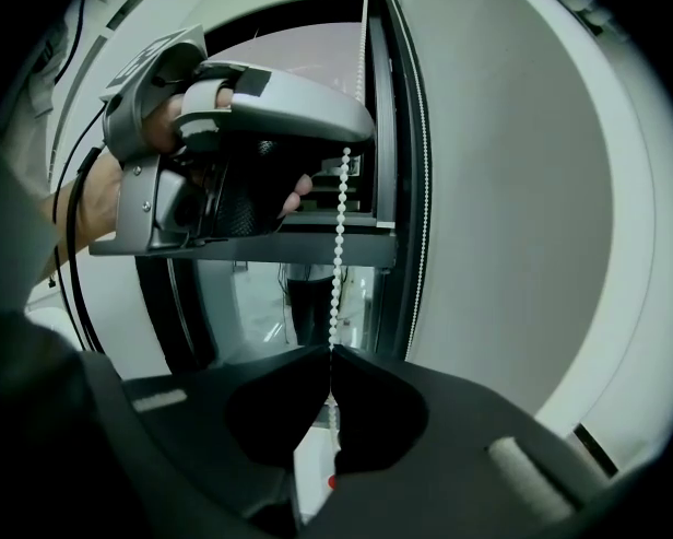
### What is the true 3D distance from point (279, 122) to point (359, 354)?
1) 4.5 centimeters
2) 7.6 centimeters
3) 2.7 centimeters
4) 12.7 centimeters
4) 12.7 centimeters

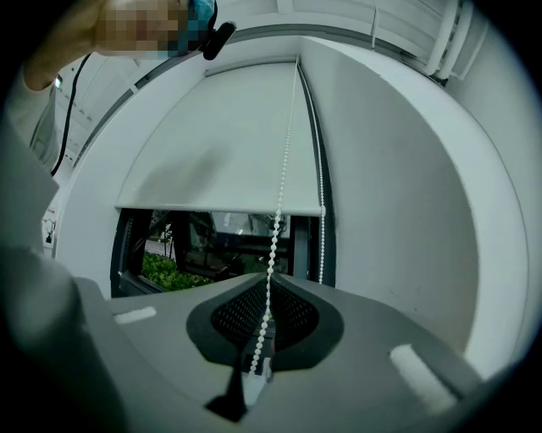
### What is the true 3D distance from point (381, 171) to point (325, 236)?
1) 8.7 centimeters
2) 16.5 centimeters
2) 16.5 centimeters

